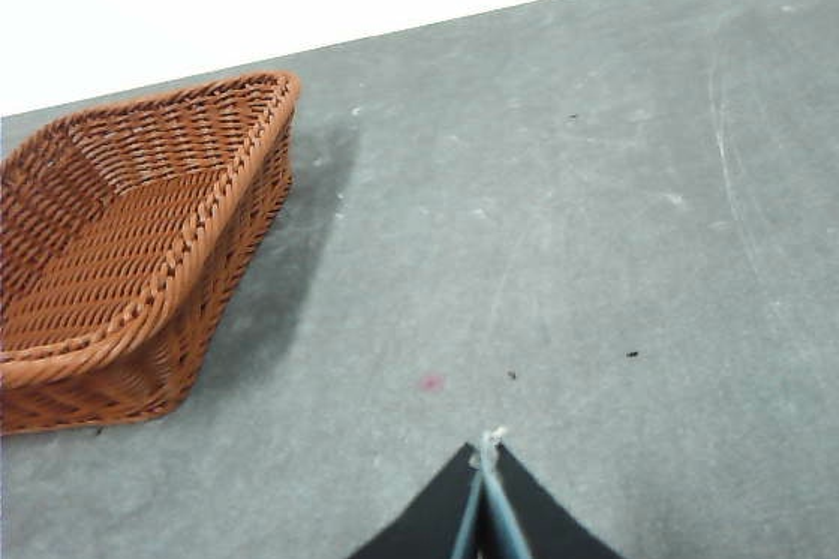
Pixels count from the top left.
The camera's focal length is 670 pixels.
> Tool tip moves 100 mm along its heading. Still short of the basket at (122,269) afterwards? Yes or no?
Yes.
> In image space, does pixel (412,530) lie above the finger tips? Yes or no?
No.
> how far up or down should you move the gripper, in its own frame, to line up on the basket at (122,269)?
Down: 44 mm.
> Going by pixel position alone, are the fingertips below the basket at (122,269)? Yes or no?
Yes.
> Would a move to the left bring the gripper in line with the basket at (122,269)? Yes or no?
Yes.
